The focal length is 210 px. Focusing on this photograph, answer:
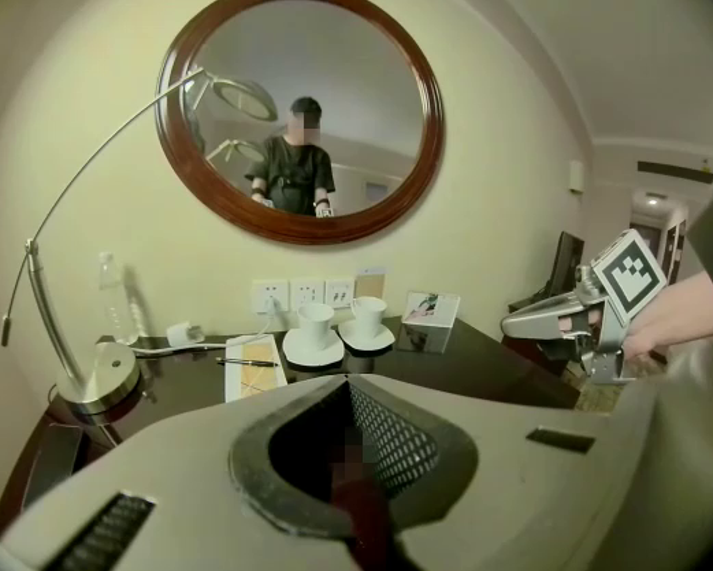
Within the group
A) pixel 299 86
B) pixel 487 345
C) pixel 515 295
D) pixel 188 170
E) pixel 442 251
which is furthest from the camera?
pixel 515 295

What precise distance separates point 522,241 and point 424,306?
85.6 cm

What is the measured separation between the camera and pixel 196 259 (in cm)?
39.0

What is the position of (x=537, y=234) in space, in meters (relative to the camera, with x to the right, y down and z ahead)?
(1.169, -0.303, 1.076)

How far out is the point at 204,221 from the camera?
374 millimetres

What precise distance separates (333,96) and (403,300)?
636 millimetres

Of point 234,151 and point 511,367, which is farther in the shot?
point 511,367

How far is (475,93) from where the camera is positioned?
575 mm

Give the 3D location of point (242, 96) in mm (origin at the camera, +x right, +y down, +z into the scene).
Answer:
(-248, -414, 311)

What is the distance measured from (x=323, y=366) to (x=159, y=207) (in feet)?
1.61

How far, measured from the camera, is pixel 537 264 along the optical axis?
3.910ft

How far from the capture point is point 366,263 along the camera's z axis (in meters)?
0.59

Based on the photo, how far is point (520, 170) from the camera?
82.3cm

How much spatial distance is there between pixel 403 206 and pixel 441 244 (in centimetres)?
23.0

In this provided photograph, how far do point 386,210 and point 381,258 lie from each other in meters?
0.14

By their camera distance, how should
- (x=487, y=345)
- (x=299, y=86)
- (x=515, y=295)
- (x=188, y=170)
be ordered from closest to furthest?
1. (x=188, y=170)
2. (x=299, y=86)
3. (x=487, y=345)
4. (x=515, y=295)

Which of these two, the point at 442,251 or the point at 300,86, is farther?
the point at 442,251

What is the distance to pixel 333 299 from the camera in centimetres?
57.1

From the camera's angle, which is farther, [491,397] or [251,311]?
[251,311]

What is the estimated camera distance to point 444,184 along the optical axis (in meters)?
0.63

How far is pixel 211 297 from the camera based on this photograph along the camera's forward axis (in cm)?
42.9

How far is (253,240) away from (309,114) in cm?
33.2

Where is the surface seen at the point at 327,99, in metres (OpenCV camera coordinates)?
(-0.066, -0.457, 0.392)
